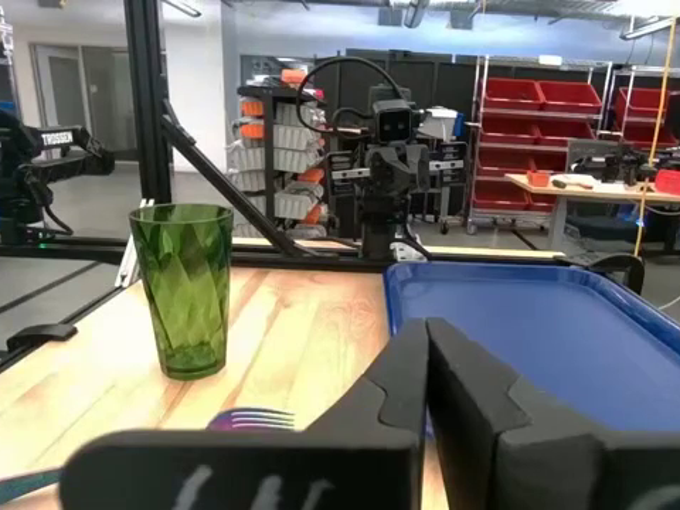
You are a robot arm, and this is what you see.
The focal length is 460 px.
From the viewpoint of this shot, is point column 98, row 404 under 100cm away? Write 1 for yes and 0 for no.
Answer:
1
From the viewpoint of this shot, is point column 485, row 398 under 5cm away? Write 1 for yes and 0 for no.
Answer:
0
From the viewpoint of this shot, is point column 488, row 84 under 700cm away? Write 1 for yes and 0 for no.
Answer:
1
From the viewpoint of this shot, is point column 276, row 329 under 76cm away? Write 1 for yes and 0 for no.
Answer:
1
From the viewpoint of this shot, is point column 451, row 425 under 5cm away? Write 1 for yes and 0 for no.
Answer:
0
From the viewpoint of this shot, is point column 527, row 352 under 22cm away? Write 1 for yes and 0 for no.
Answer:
0
